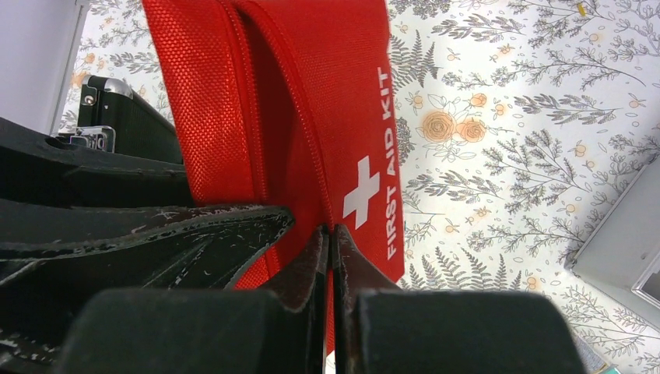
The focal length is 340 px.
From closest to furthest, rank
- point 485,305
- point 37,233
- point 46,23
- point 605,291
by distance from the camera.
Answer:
point 485,305, point 37,233, point 605,291, point 46,23

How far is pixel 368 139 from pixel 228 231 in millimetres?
85

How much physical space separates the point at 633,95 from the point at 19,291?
1.736ft

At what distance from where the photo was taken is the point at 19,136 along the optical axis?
10.8 cm

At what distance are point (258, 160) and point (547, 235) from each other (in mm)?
381

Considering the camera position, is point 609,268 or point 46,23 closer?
point 609,268

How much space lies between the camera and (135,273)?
0.108 metres

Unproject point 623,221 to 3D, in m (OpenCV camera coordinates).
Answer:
(0.289, 0.031, 0.332)

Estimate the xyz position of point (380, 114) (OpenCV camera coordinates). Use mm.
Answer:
(25, -41, 183)

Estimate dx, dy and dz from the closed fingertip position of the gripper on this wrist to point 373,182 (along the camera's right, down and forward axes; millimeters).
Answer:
(22, -23, 30)

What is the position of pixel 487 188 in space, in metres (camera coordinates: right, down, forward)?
(0.185, -0.002, 0.402)

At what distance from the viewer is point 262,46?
0.120 metres

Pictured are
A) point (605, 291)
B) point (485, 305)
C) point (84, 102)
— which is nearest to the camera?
point (485, 305)

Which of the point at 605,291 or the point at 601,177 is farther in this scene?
the point at 601,177

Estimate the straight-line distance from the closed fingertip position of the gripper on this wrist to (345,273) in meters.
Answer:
0.059

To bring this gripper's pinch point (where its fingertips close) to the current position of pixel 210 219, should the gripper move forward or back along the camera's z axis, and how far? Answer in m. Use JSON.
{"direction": "back", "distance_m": 0.034}

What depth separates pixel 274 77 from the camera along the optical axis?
124mm

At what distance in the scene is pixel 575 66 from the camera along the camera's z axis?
39.2 cm

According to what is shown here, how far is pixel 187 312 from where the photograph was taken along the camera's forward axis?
0.033 m

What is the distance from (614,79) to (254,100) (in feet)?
1.471

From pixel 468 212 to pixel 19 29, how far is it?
0.748 meters

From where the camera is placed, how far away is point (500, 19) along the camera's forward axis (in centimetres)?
41.6

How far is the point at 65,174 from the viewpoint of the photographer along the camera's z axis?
111mm

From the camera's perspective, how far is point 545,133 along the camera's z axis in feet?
1.289

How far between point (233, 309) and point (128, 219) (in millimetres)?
84

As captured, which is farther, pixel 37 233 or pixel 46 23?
pixel 46 23

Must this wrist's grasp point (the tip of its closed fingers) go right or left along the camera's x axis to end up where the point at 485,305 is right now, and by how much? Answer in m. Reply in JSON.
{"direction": "right", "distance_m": 0.016}
